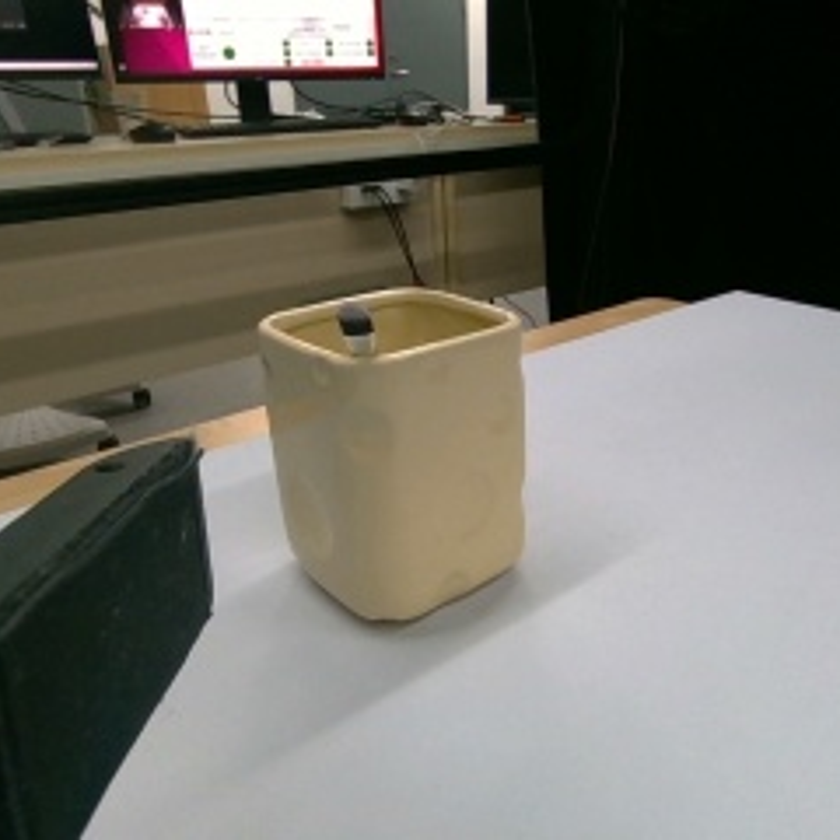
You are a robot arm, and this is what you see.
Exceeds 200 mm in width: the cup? no
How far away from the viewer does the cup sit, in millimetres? 260 mm
